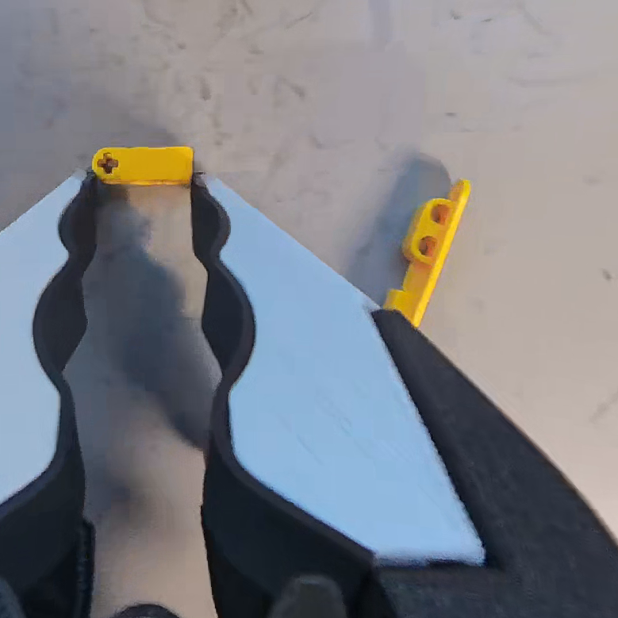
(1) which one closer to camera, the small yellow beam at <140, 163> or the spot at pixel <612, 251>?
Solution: The small yellow beam at <140, 163>
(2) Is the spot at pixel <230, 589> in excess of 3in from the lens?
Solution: Yes
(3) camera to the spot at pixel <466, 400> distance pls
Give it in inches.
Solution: 3.5in
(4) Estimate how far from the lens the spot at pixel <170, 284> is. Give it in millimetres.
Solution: 151mm
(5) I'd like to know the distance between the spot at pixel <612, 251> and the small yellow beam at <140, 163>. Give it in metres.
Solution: 0.114m
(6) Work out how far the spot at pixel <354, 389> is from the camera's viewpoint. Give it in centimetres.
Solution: 8.7cm
